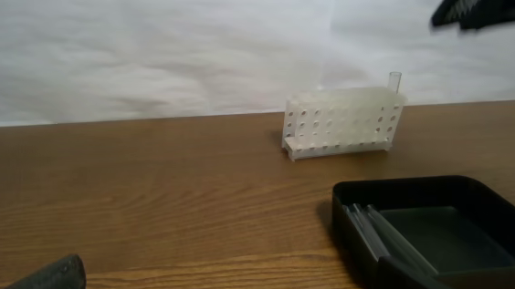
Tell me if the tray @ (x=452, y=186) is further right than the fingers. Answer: yes
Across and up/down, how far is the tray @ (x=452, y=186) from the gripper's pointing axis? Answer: right 26.2 cm and down 11.1 cm
